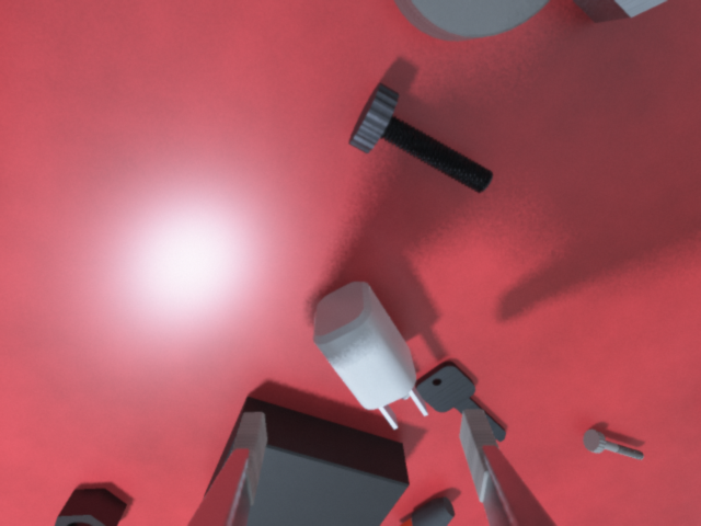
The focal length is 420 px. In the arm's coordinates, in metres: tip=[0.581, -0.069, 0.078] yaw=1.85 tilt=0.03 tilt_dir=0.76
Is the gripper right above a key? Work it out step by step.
Key: at (452, 392)
Spot straight below the gripper: (361, 397)
Offset right in the picture ≈ 0.041 m
Offset up in the picture ≈ -0.022 m
Picture right, in the arm's axes = (cos(yaw), sin(yaw)) = (cos(1.85), sin(1.85)) = (-0.276, 0.961)
Picture up, in the arm's axes = (-sin(yaw), cos(yaw)) = (-0.961, -0.276)
Move = offset right * picture right + offset up * picture up = 0.041 * (-0.276, 0.961) + (-0.022) * (-0.961, -0.276) = (0.010, 0.045) m
Target = tip + move = (0.581, -0.069) + (0.010, 0.045) = (0.591, -0.024) m
Distance to move = sqrt(0.010^2 + 0.045^2) = 0.046 m
Lined up (within 0.02 m)? 0.046 >= 0.02, so no
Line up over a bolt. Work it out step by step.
Bolt: at (413, 140)
Spot straight below the gripper: (361, 397)
Offset right in the picture ≈ 0.016 m
Offset up in the picture ≈ 0.084 m
Picture right, in the arm's axes = (cos(yaw), sin(yaw)) = (cos(1.85), sin(1.85)) = (-0.276, 0.961)
Picture up, in the arm's axes = (-sin(yaw), cos(yaw)) = (-0.961, -0.276)
Move = offset right * picture right + offset up * picture up = 0.016 * (-0.276, 0.961) + 0.084 * (-0.961, -0.276) = (-0.085, -0.008) m
Target = tip + move = (0.581, -0.069) + (-0.085, -0.008) = (0.496, -0.077) m
Distance to move = sqrt((-0.085)^2 + (-0.008)^2) = 0.085 m
Lined up before the move (within 0.02 m)? 0.085 >= 0.02, so no
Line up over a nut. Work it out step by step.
Nut: at (91, 509)
Spot straight below the gripper: (361, 397)
Offset right in the picture ≈ -0.123 m
Offset up in the picture ≈ -0.080 m
Picture right, in the arm's axes = (cos(yaw), sin(yaw)) = (cos(1.85), sin(1.85)) = (-0.276, 0.961)
Picture up, in the arm's axes = (-sin(yaw), cos(yaw)) = (-0.961, -0.276)
Move = offset right * picture right + offset up * picture up = -0.123 * (-0.276, 0.961) + (-0.080) * (-0.961, -0.276) = (0.111, -0.096) m
Target = tip + move = (0.581, -0.069) + (0.111, -0.096) = (0.692, -0.165) m
Distance to move = sqrt(0.111^2 + (-0.096)^2) = 0.147 m
Lined up before the move (within 0.02 m)? 0.147 >= 0.02, so no
